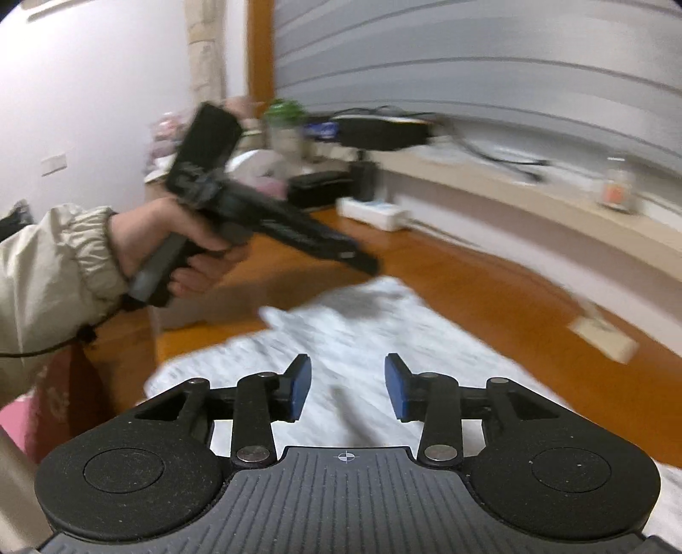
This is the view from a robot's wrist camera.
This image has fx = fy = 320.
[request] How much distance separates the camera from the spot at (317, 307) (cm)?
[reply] roughly 30.4 centimetres
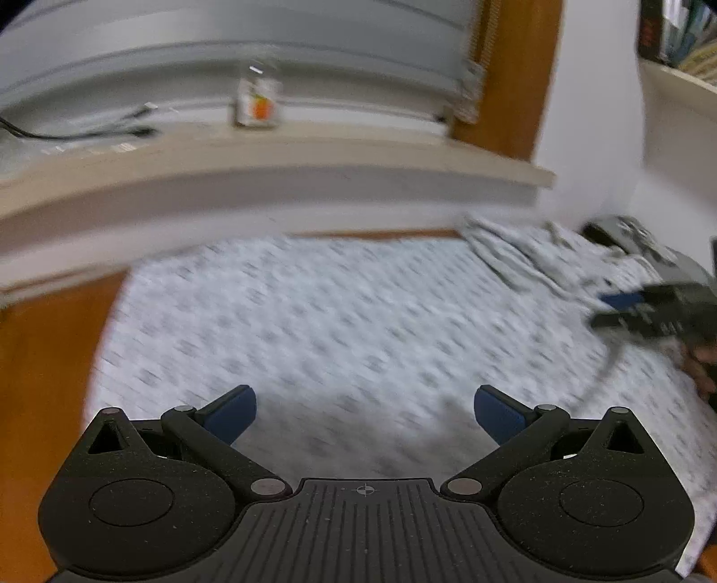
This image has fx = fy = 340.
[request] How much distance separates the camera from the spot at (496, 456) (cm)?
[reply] roughly 7.2 centimetres
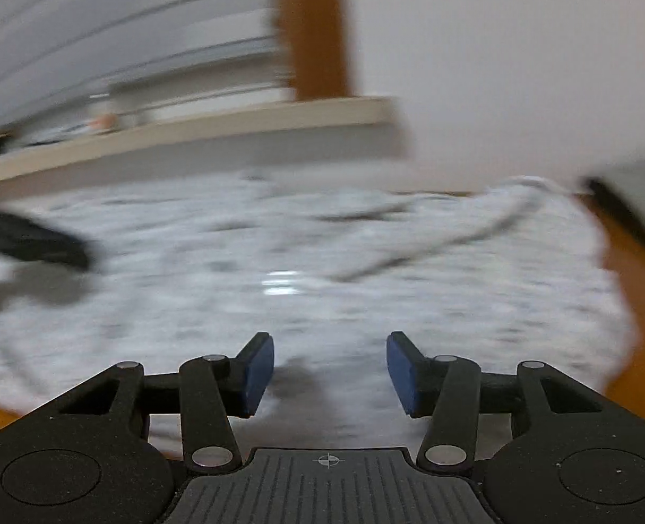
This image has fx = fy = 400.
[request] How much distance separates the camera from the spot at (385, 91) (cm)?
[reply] roughly 41.8 centimetres
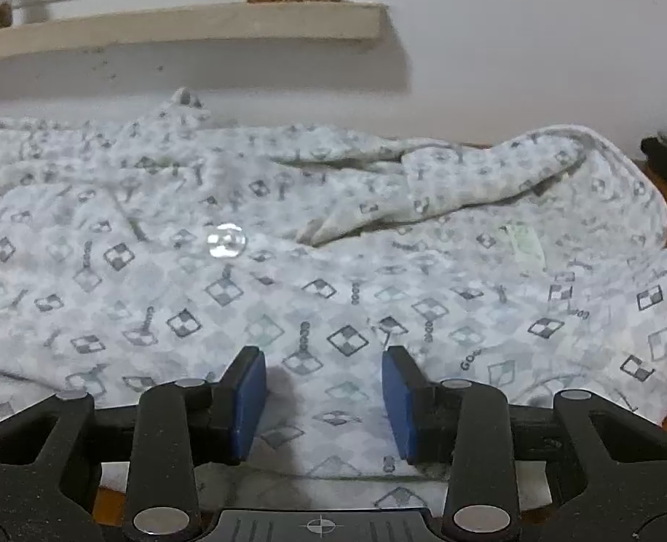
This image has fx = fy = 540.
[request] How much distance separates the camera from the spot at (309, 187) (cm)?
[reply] roughly 32.5 centimetres
